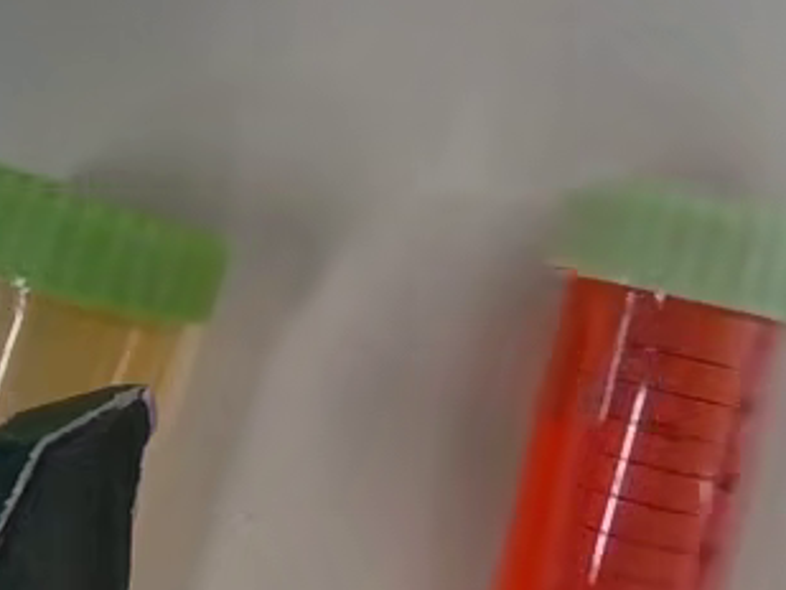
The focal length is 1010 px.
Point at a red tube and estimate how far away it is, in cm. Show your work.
Position in the image: (616, 537)
Opposite edges: (507, 542), (716, 584)
Size in pixels = √((716 - 507)² + (584 - 542)²) = 213 px
True size ≈ 2.8 cm
Depth = focal length × true size / size in pixels = 1010 × 2.8 / 213 = 13.3 cm
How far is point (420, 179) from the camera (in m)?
0.147
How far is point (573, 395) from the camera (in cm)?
13.0
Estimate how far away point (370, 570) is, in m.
0.147
